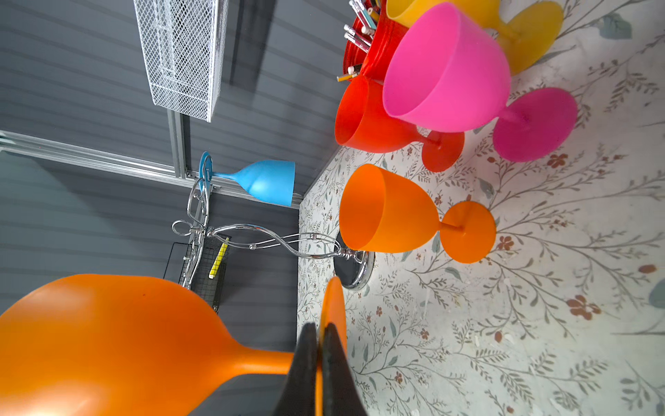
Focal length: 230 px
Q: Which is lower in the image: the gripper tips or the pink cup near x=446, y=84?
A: the gripper tips
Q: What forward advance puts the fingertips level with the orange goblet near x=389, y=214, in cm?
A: 11.7 cm
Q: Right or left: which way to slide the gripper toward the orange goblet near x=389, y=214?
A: right
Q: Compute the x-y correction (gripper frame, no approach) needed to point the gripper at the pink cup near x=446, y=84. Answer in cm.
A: right 9.4 cm, up 8.3 cm
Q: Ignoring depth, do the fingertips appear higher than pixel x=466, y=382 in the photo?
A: yes
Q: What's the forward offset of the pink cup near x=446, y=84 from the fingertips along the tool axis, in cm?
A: 12.5 cm
